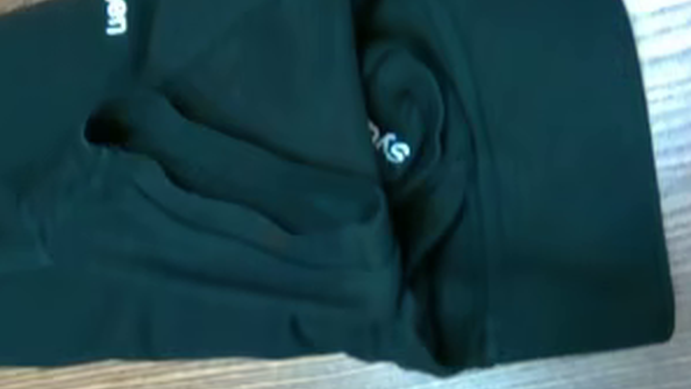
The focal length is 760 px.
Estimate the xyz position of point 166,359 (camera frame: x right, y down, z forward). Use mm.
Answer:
(-86, 79, 350)

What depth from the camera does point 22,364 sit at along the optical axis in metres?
0.367

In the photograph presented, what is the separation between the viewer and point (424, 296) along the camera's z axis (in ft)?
0.916

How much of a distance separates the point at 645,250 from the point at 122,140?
0.204 m

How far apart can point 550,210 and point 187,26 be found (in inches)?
6.09

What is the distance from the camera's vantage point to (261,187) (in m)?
0.279

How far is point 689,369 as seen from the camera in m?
0.288

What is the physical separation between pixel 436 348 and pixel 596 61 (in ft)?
0.378

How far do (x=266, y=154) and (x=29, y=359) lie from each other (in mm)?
190

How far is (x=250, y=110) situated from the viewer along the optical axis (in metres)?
0.281

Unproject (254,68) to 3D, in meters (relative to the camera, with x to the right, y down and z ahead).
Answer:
(-0.034, -0.046, 0.282)

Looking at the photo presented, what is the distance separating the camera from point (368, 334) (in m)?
0.290

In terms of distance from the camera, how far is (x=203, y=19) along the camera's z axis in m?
0.298

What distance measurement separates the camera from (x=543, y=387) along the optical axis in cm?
30.2

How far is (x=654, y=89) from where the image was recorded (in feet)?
0.945

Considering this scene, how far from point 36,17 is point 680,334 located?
29.9 cm

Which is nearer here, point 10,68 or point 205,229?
point 205,229

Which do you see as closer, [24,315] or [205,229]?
[205,229]

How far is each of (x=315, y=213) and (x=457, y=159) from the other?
0.055 meters

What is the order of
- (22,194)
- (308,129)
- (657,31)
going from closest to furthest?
(308,129), (657,31), (22,194)

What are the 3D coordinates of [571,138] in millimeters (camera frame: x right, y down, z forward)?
(78, -19, 286)

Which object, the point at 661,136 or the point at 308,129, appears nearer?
the point at 308,129

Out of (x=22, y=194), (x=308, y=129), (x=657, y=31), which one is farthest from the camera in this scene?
(x=22, y=194)
